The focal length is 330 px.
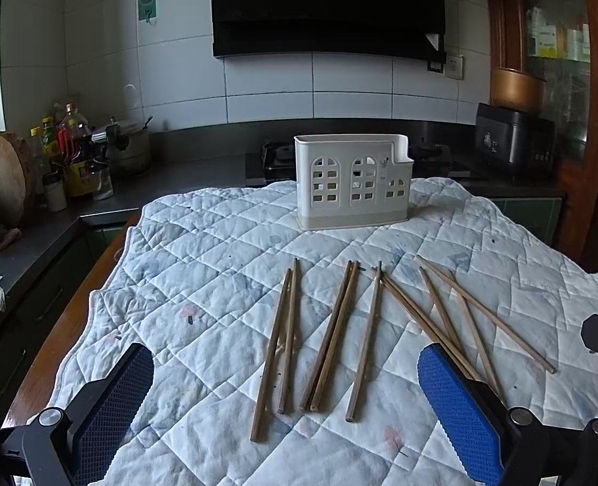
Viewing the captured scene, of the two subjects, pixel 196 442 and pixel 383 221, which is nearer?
pixel 196 442

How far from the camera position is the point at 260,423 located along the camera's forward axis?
0.720 feet

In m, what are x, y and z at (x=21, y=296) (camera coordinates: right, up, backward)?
(-0.510, -0.095, -0.445)

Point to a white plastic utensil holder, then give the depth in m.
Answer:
[352,183], 0.504 m

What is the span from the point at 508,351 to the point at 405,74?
1225 millimetres

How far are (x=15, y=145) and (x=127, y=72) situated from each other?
2.025 feet

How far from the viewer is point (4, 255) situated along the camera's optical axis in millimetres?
522

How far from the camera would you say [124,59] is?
0.984 m

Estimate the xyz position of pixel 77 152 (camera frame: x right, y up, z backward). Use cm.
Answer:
(-63.0, 26.6, -76.9)

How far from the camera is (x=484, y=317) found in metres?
0.322

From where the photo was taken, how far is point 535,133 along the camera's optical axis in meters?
0.864

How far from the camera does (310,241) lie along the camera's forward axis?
0.489m

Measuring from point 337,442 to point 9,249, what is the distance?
78.1 centimetres

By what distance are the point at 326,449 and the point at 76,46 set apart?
1460 millimetres

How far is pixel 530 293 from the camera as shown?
0.353 metres

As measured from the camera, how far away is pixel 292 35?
39.51 inches

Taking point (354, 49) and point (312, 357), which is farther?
point (354, 49)

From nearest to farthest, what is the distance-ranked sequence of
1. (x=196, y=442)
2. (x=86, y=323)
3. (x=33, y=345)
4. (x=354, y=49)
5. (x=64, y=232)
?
(x=196, y=442) → (x=86, y=323) → (x=33, y=345) → (x=64, y=232) → (x=354, y=49)
